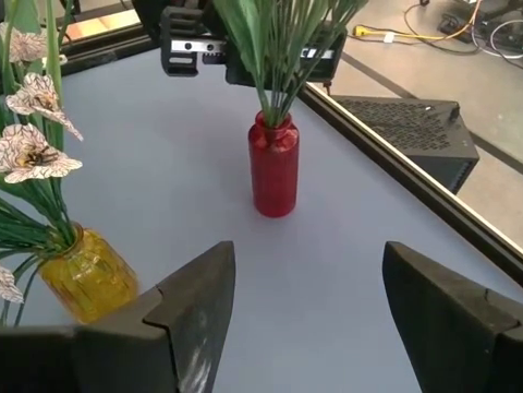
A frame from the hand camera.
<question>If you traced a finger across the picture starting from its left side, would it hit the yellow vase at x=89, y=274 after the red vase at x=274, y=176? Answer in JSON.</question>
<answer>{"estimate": "no"}</answer>
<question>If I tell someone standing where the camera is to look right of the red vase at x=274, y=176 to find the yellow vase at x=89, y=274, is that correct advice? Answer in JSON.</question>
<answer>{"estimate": "no"}</answer>
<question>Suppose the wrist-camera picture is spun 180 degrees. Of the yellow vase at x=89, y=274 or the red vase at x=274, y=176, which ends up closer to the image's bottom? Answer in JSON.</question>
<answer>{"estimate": "the red vase"}</answer>
